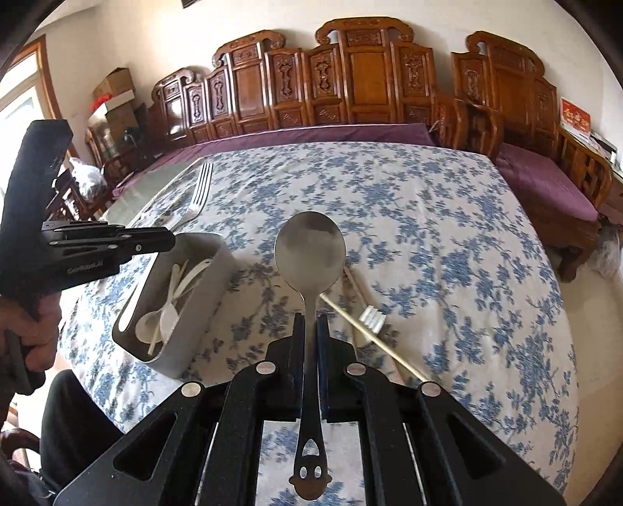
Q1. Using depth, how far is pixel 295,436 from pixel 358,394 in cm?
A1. Around 17.2 cm.

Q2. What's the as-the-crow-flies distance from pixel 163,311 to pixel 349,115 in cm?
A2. Around 124.8 cm.

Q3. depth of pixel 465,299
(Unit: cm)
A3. Around 25.2 cm.

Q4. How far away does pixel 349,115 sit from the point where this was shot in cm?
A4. Around 109.6 cm.

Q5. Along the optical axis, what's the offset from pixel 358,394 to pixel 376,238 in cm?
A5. Around 27.7 cm.

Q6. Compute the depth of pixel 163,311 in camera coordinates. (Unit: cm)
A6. Around 28.0 cm.

